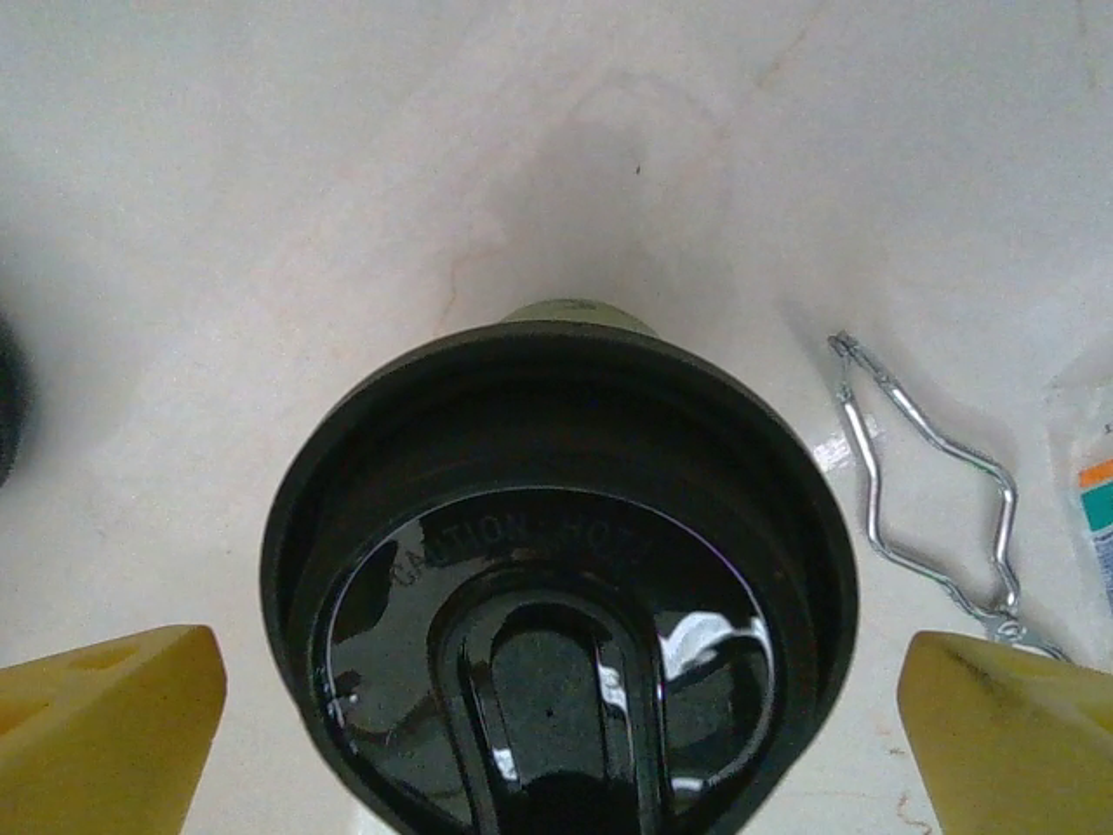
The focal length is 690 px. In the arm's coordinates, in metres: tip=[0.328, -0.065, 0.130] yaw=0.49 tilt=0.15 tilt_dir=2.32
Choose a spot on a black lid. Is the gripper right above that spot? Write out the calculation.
Black lid: pixel (562, 592)
Spot straight below the gripper: (562, 661)
Offset right in the image ≈ 0.000 m
Offset up in the image ≈ 0.017 m
Image right, in the arm's axes = (cos(yaw), sin(yaw)) = (cos(0.49), sin(0.49)) = (0.882, 0.471)
Image up, in the arm's axes = (-sin(yaw), cos(yaw)) = (-0.471, 0.882)
Move = offset right × image right + offset up × image up = 0.000 × (0.882, 0.471) + 0.017 × (-0.471, 0.882) = (-0.008, 0.015) m
Goal = tip + move = (0.328, -0.065) + (-0.008, 0.015) = (0.320, -0.050) m
Length of the move = √((-0.008)² + 0.015²) = 0.017 m
Lined up (within 0.02 m)? 0.017 < 0.02, so yes
